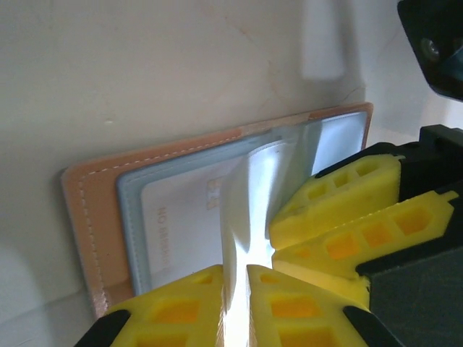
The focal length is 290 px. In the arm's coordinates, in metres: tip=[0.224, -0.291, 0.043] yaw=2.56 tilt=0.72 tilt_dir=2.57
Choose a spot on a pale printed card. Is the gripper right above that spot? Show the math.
Pale printed card: pixel (181, 224)
Where the gripper would land: (201, 248)
Offset right in the image ~ -0.007 m
Offset up in the image ~ 0.014 m
Image right, in the arm's axes = (cos(yaw), sin(yaw)) = (cos(2.56), sin(2.56)) = (-0.836, 0.549)
Image up, in the arm's axes = (-sin(yaw), cos(yaw)) = (-0.549, -0.836)
Move = offset right * image right + offset up * image up = -0.007 * (-0.836, 0.549) + 0.014 * (-0.549, -0.836) = (-0.002, -0.016) m
New position = tip + move = (0.224, -0.291) + (-0.002, -0.016) = (0.222, -0.307) m
Distance to move = sqrt((-0.002)**2 + (-0.016)**2) = 0.016 m
Lined up (within 0.02 m)? 0.016 < 0.02, so yes
